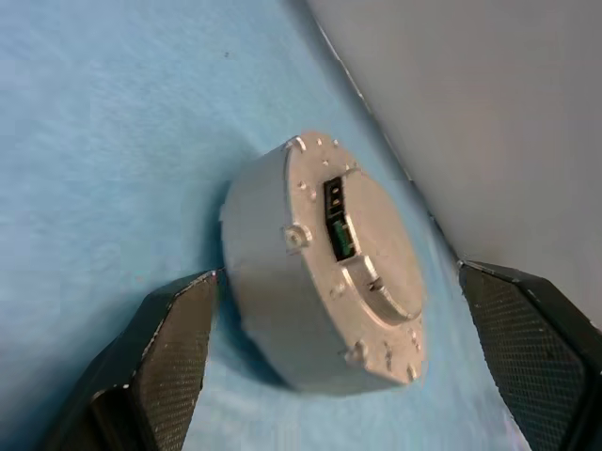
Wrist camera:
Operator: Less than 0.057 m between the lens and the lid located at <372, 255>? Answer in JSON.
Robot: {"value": false}
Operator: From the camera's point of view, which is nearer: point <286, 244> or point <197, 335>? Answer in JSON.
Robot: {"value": "point <197, 335>"}
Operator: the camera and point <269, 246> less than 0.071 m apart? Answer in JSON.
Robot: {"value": false}
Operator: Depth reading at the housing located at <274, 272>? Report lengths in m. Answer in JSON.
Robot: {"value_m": 0.110}
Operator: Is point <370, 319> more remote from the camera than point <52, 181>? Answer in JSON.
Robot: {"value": true}
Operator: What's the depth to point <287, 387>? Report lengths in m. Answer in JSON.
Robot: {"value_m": 0.142}
